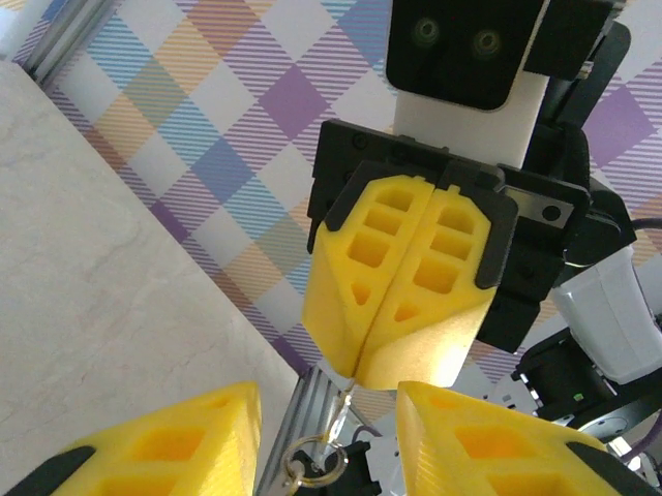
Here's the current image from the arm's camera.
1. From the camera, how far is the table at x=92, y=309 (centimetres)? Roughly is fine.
48
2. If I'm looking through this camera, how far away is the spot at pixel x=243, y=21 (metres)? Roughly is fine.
0.65
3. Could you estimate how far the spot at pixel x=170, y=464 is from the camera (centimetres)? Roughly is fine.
6
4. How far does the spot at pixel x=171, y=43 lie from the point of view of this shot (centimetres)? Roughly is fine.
68
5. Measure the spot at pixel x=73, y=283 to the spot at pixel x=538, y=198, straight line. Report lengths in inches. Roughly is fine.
20
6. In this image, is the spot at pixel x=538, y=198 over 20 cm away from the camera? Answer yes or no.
no
